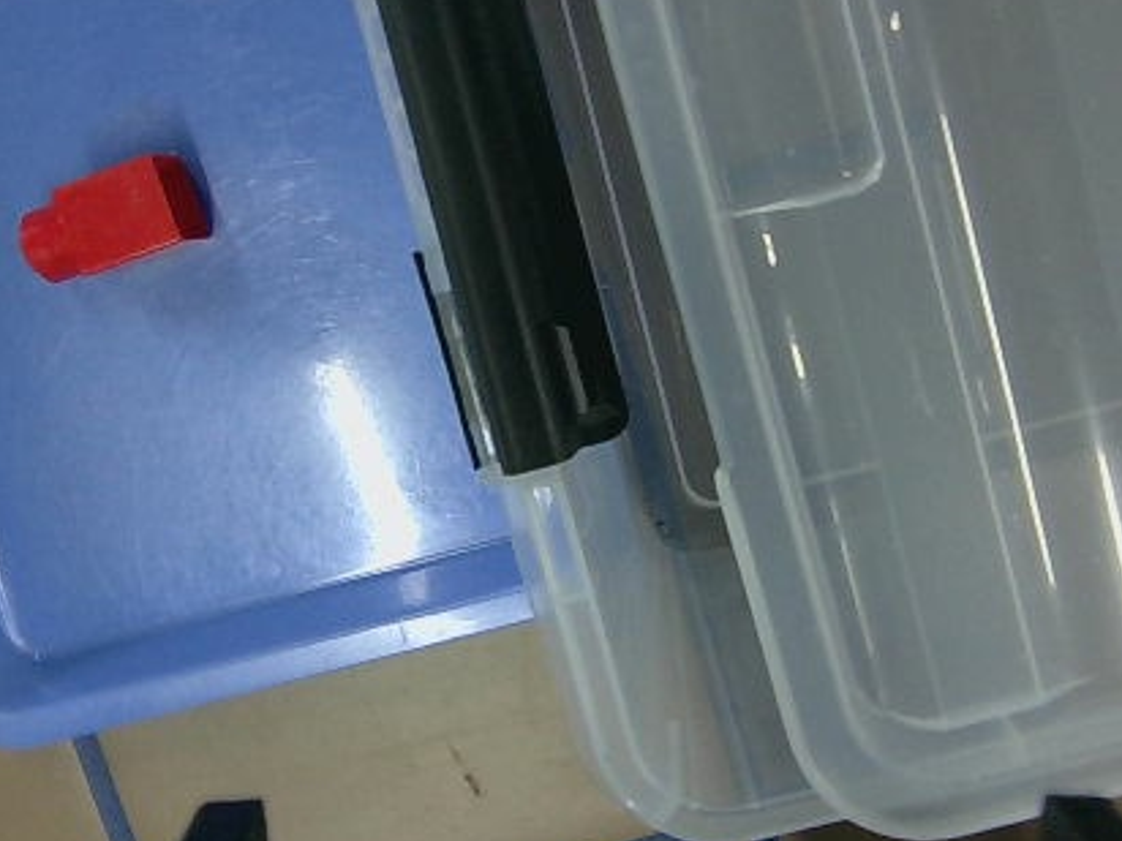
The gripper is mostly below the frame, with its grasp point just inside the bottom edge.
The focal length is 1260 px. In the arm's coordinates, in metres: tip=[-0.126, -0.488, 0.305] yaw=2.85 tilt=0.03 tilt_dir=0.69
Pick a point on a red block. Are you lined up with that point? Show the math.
Red block: pixel (129, 210)
Going straight down, the gripper lands at: (611, 404)
Gap right in the picture ~ -0.164 m
Gap up in the picture ~ 0.073 m
Picture right, in the arm's axes = (cos(yaw), sin(yaw)) = (cos(2.85), sin(2.85)) = (-0.958, 0.287)
Picture up, in the arm's axes = (-sin(yaw), cos(yaw)) = (-0.287, -0.958)
Move = gap right * picture right + gap up * picture up = -0.164 * (-0.958, 0.287) + 0.073 * (-0.287, -0.958) = (0.136, -0.117) m
Target = tip + move = (-0.126, -0.488) + (0.136, -0.117) = (0.010, -0.605) m
Length of the move = sqrt(0.136**2 + (-0.117)**2) = 0.179 m
Lined up (within 0.02 m)? 0.179 >= 0.02, so no
